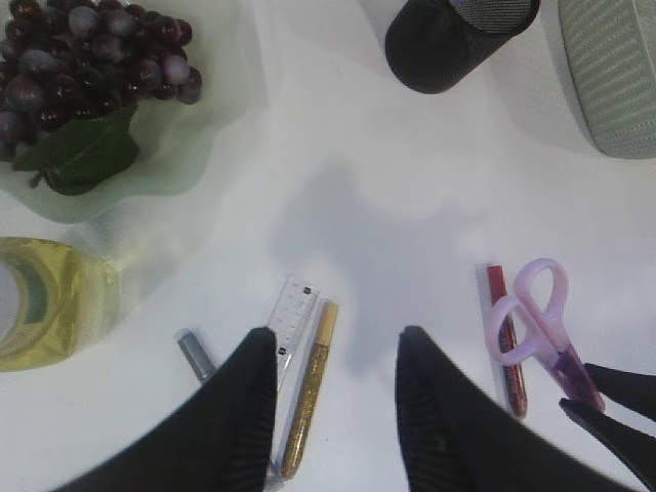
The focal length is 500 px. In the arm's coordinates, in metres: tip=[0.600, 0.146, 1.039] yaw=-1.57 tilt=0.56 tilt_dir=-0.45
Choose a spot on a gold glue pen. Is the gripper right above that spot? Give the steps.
Gold glue pen: at (309, 401)
Going straight down, the gripper lands at: (236, 316)
Error right in the picture ≈ 0.055 m
Error up in the picture ≈ -0.061 m
Picture right, in the arm's axes = (cos(yaw), sin(yaw)) = (cos(-1.57), sin(-1.57)) = (0.001, -1.000)
Picture up, in the arm's axes = (-sin(yaw), cos(yaw)) = (1.000, 0.001)
Move = error right · picture right + error up · picture up = 0.055 · (0.001, -1.000) + (-0.061) · (1.000, 0.001) = (-0.061, -0.055) m
Goal = tip + move = (0.600, 0.146) + (-0.061, -0.055) = (0.539, 0.091) m
Distance to move = √((-0.061)² + (-0.055)²) = 0.082 m
Lined up (within 0.02 m)? 0.082 ≥ 0.02, so no
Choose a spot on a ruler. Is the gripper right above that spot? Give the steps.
Ruler: at (289, 326)
Going straight down, the gripper lands at: (236, 316)
Error right in the picture ≈ 0.040 m
Error up in the picture ≈ -0.007 m
Picture right, in the arm's axes = (cos(yaw), sin(yaw)) = (cos(-1.57), sin(-1.57)) = (0.001, -1.000)
Picture up, in the arm's axes = (-sin(yaw), cos(yaw)) = (1.000, 0.001)
Move = error right · picture right + error up · picture up = 0.040 · (0.001, -1.000) + (-0.007) · (1.000, 0.001) = (-0.007, -0.040) m
Goal = tip + move = (0.600, 0.146) + (-0.007, -0.040) = (0.593, 0.106) m
Distance to move = √((-0.007)² + (-0.040)²) = 0.041 m
Lined up (within 0.02 m)? 0.041 ≥ 0.02, so no
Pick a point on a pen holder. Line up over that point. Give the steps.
Pen holder: at (456, 35)
Going straight down, the gripper lands at: (236, 316)
Error right in the picture ≈ 0.140 m
Error up in the picture ≈ 0.202 m
Picture right, in the arm's axes = (cos(yaw), sin(yaw)) = (cos(-1.57), sin(-1.57)) = (0.001, -1.000)
Picture up, in the arm's axes = (-sin(yaw), cos(yaw)) = (1.000, 0.001)
Move = error right · picture right + error up · picture up = 0.140 · (0.001, -1.000) + 0.202 · (1.000, 0.001) = (0.202, -0.140) m
Goal = tip + move = (0.600, 0.146) + (0.202, -0.140) = (0.802, 0.006) m
Distance to move = √(0.202² + (-0.140)²) = 0.246 m
Already lined up (within 0.02 m)? 0.246 ≥ 0.02, so no
